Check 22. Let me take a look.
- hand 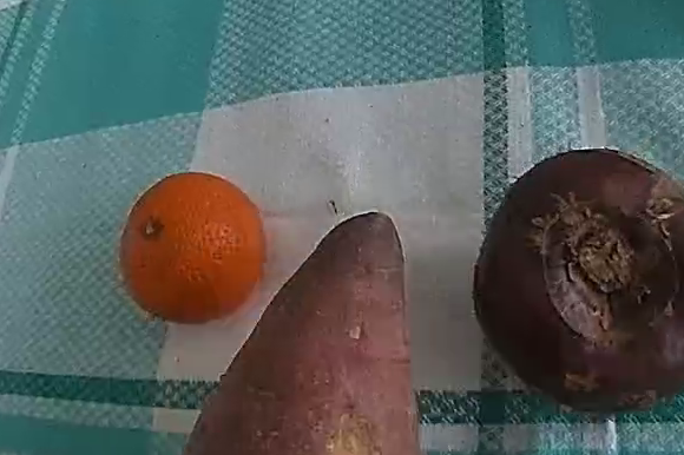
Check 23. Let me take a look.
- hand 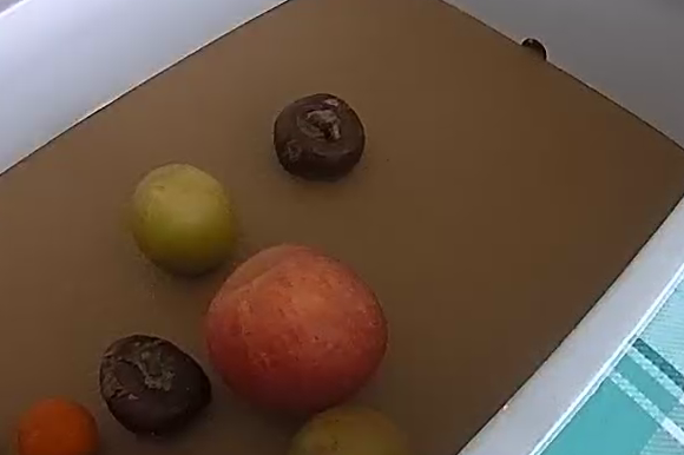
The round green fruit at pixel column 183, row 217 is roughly 5.0 centimeters across.
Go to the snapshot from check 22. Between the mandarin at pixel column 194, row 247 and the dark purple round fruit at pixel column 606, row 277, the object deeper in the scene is the mandarin.
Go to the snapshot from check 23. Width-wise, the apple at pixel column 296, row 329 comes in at 6.4 centimeters.
